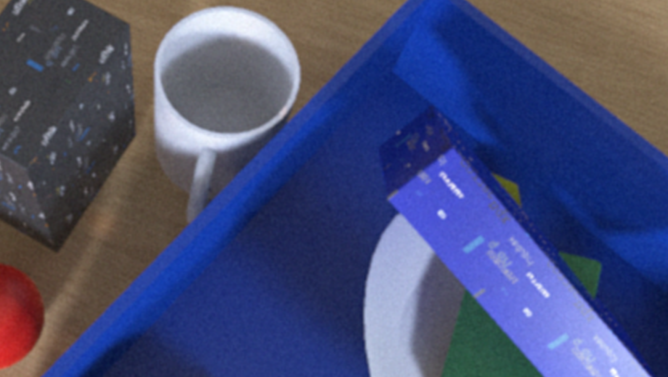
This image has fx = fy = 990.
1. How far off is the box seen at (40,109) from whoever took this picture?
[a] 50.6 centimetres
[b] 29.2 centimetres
[a] 50.6 centimetres
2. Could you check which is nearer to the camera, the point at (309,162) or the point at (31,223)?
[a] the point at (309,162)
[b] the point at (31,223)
[b] the point at (31,223)
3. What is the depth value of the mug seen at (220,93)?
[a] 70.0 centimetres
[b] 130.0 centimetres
[a] 70.0 centimetres
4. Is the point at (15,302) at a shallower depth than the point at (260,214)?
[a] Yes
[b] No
[a] Yes
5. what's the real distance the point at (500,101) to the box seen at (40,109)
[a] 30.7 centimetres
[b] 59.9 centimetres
[a] 30.7 centimetres
